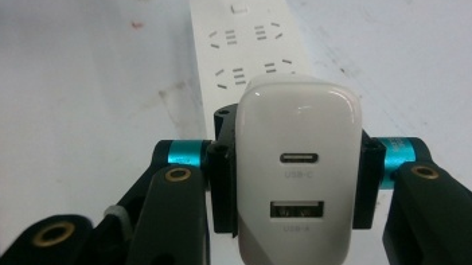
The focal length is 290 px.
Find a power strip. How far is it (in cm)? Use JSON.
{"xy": [245, 31], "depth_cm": 24.6}
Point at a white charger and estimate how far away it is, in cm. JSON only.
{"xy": [299, 113], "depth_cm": 7.6}
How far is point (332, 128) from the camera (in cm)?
7.7
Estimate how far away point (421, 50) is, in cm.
27.4
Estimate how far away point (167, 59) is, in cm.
27.1
